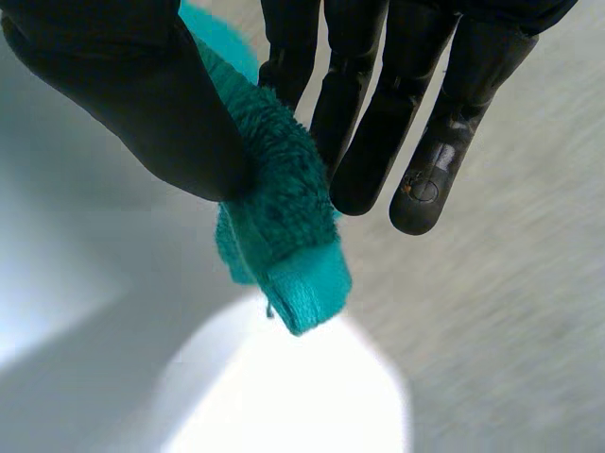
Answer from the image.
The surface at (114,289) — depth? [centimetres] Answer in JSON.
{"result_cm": 39}
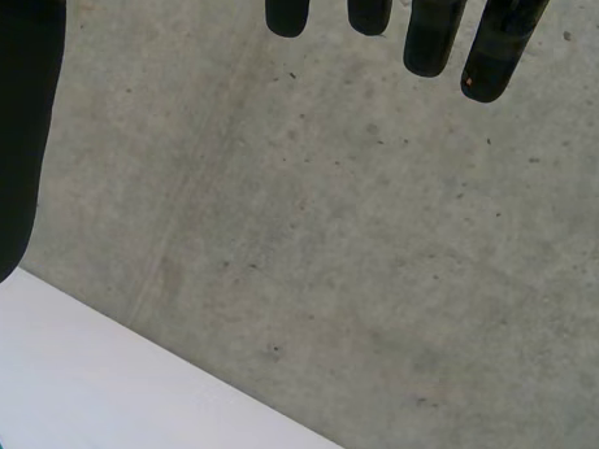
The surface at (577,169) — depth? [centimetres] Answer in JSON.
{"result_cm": 63}
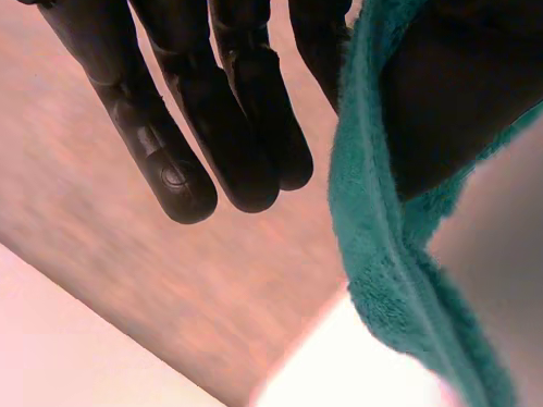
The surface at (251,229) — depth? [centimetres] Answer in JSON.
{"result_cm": 63}
